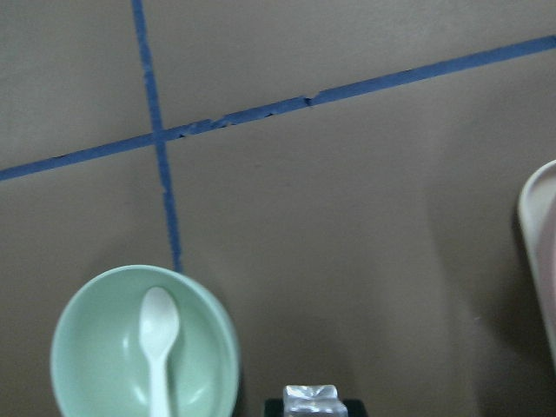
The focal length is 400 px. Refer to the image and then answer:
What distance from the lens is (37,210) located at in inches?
14.13

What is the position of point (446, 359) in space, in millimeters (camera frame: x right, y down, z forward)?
(117, 106, 281)

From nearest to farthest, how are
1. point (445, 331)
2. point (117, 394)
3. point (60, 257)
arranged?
point (445, 331), point (117, 394), point (60, 257)

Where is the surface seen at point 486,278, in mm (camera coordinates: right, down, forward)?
(144, 50, 279)

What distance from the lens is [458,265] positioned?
0.930 ft

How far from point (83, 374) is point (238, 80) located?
0.831ft

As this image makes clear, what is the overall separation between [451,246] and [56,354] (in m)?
0.288

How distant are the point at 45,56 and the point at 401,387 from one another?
0.410 metres

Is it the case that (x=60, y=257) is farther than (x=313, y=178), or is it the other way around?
(x=60, y=257)

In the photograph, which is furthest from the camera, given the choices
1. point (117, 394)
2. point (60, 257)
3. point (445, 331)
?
point (60, 257)

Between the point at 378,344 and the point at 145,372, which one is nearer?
the point at 378,344

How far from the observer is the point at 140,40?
0.348 m

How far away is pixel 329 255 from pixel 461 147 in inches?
4.85

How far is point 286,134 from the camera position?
0.315 meters

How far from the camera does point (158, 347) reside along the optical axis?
1.013 feet

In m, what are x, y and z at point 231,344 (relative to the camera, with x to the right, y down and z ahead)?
(-0.031, 0.089, 0.260)

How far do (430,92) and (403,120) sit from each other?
0.091 feet

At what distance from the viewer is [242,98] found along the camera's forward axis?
0.325 metres

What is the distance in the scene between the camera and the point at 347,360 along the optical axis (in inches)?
11.59

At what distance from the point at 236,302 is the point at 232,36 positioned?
8.51 inches

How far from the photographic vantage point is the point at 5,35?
37.9 centimetres

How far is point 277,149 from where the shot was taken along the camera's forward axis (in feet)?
1.037
